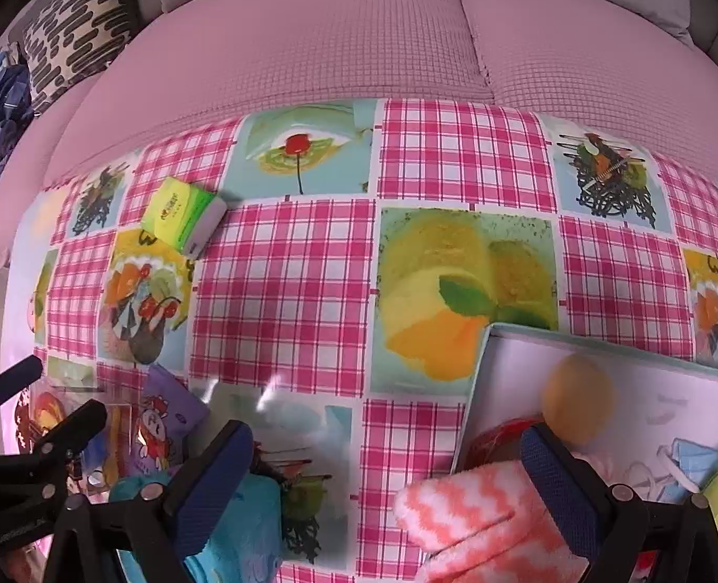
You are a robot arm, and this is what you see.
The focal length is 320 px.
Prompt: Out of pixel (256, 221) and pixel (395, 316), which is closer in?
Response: pixel (395, 316)

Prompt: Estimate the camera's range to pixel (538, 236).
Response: 181 millimeters

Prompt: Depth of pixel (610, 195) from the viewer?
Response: 178 millimeters

